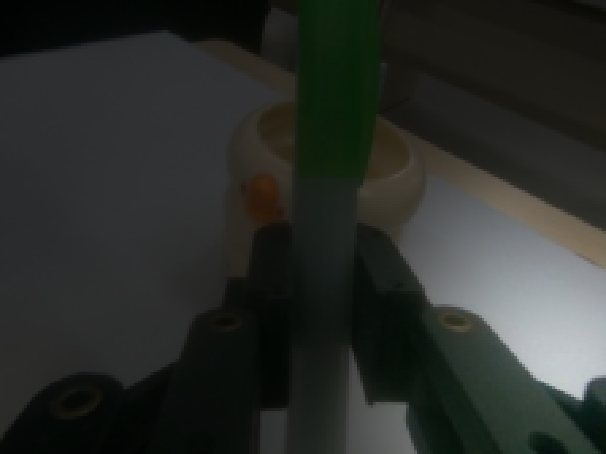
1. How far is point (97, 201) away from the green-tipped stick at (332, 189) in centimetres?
From point (97, 201) to the green-tipped stick at (332, 189) it is 25 cm.
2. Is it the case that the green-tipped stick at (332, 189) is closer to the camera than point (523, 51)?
yes
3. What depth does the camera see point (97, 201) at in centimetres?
From where the picture was taken, point (97, 201) is about 28 cm away.
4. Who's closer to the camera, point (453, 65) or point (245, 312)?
In this photo, of point (453, 65) and point (245, 312), the one closer to the camera is point (245, 312).
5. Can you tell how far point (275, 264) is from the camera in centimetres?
The distance from the camera to point (275, 264) comes out to 8 cm.
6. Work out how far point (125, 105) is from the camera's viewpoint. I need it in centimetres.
The camera sees point (125, 105) at a depth of 39 cm.
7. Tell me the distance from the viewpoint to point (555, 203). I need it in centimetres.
From the look of it, point (555, 203) is 181 cm from the camera.
